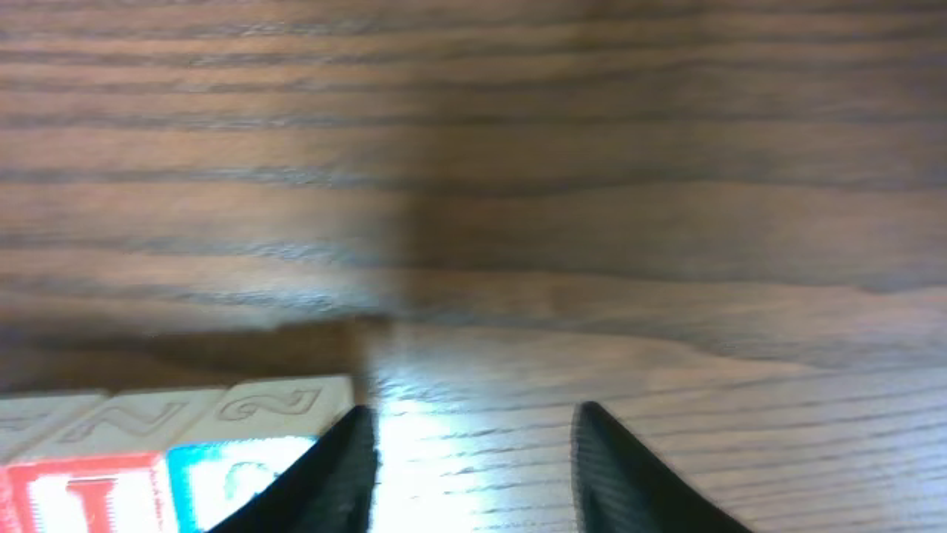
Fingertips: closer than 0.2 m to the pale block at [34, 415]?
yes
